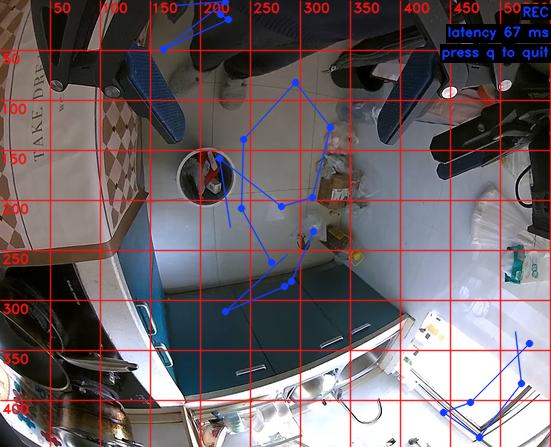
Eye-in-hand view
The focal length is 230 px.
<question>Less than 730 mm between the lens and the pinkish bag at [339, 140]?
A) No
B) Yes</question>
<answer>A)</answer>
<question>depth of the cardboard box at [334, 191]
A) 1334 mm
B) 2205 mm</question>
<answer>A)</answer>
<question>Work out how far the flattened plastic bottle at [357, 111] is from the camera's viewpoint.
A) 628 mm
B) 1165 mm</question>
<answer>B)</answer>
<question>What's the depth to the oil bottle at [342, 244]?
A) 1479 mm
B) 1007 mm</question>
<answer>A)</answer>
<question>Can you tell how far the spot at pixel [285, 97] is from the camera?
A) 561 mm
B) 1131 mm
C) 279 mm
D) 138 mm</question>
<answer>B)</answer>
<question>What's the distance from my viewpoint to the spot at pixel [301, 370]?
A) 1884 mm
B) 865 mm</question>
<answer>B)</answer>
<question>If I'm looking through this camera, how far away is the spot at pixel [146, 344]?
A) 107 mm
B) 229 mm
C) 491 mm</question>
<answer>C)</answer>
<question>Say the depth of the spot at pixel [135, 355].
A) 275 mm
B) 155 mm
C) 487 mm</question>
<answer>C)</answer>
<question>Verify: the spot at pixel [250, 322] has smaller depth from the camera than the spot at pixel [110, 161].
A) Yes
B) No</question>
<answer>B)</answer>
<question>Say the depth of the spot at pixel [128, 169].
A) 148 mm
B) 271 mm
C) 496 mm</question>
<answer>C)</answer>
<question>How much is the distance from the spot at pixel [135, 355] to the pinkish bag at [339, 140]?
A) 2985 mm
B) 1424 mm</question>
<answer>B)</answer>
